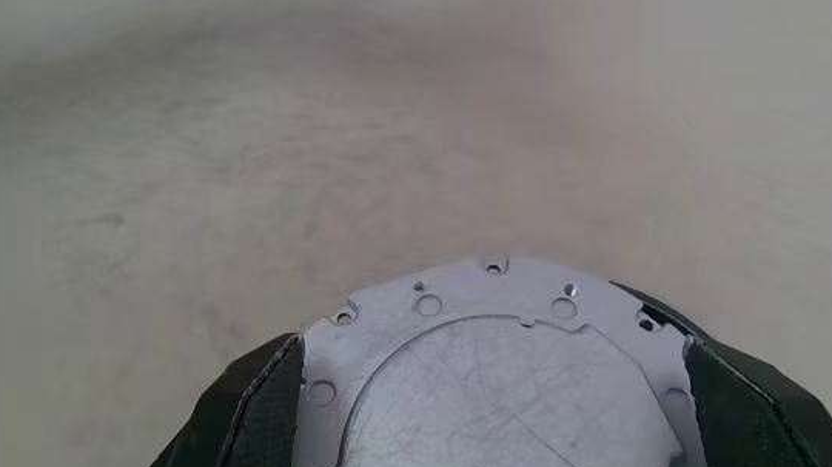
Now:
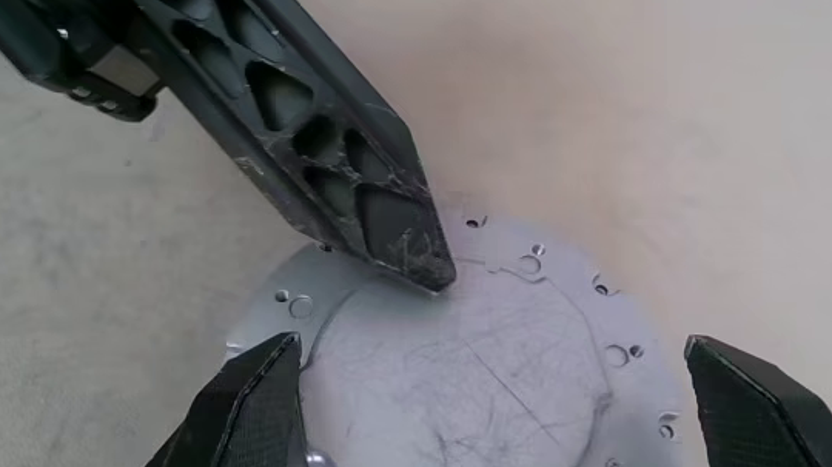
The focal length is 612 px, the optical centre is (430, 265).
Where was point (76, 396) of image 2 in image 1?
hidden
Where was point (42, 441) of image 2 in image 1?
out of view
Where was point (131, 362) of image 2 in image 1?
hidden
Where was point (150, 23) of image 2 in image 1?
moved
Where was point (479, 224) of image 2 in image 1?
moved
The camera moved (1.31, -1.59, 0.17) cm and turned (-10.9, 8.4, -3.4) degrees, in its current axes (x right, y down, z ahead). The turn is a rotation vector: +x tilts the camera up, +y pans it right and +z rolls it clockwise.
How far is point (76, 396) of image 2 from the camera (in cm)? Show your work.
Same point in image 1: hidden, so can't triangulate
Estimated depth ~ 12.4 cm
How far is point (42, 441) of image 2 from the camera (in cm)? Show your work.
Same point in image 1: out of view, so can't triangulate
Estimated depth ~ 11.9 cm
